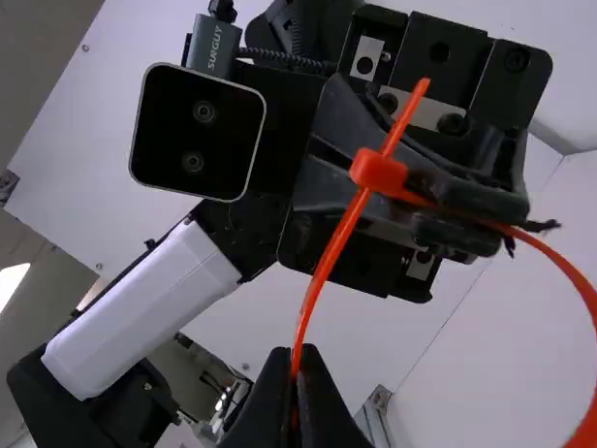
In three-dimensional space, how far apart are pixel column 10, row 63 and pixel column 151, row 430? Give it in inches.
81.2
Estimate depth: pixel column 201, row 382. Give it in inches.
78.3
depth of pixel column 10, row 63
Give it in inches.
68.0
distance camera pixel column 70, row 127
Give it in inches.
31.8
